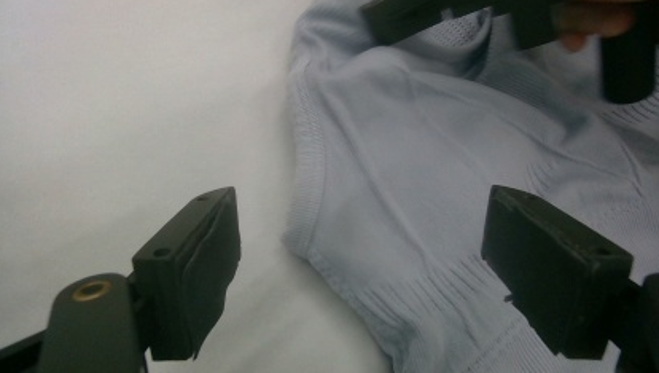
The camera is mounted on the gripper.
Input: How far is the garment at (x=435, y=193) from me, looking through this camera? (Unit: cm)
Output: 16.0 cm
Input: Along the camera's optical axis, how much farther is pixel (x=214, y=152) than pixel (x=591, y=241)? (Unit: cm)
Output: 10.2 cm
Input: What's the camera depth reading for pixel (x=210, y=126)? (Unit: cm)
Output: 17.6 cm
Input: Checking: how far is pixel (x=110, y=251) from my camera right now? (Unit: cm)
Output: 13.6 cm
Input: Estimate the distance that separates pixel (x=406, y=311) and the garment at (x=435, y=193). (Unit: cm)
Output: 5.6 cm
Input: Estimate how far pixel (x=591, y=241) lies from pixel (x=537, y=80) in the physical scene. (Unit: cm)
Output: 16.8 cm
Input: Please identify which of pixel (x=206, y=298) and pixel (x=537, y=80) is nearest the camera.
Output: pixel (x=206, y=298)
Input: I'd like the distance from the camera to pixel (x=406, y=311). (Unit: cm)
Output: 13.2 cm
